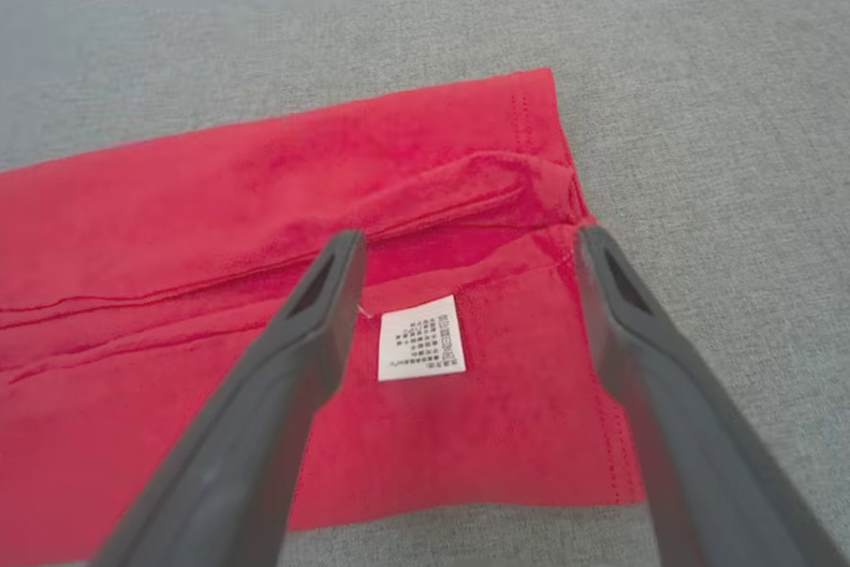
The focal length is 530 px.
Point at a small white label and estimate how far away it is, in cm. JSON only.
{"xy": [422, 339], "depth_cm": 17.4}
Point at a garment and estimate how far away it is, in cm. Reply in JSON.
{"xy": [175, 255], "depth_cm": 21.1}
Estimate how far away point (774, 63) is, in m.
0.23
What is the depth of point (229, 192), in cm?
22.4
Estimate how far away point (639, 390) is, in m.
0.08
